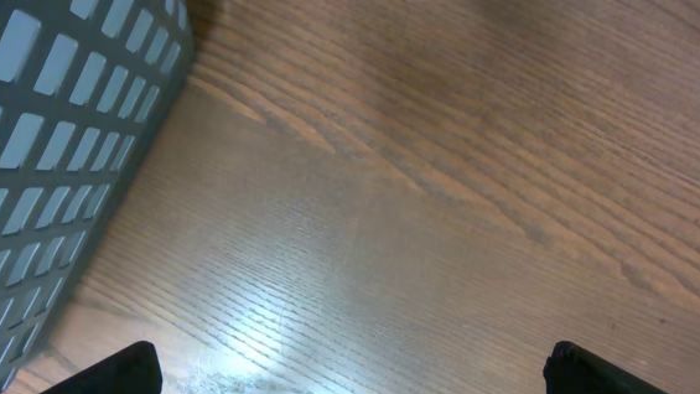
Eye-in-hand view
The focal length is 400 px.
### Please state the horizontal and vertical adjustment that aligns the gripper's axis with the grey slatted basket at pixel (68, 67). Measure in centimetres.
Left by 12.3 centimeters, then up by 5.7 centimeters.

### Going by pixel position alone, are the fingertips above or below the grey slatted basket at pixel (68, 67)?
Below.

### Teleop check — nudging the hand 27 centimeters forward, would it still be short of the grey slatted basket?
No.

